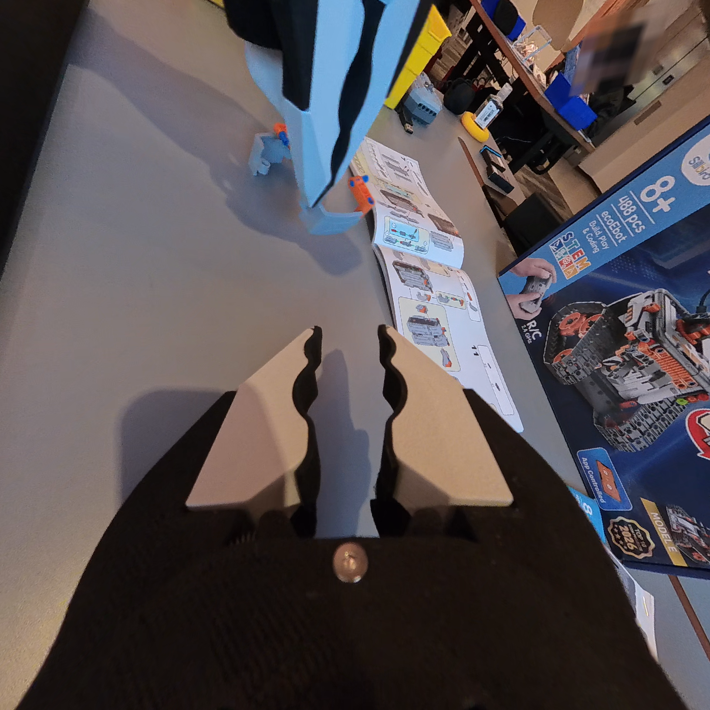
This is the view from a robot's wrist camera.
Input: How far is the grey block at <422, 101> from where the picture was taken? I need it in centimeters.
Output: 44.6
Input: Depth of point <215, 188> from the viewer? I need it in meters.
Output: 0.212
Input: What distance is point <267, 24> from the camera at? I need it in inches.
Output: 4.6
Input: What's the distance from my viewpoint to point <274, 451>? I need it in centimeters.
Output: 7.4
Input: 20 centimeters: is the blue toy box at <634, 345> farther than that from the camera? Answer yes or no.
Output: yes
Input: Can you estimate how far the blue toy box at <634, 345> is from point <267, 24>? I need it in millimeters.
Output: 337
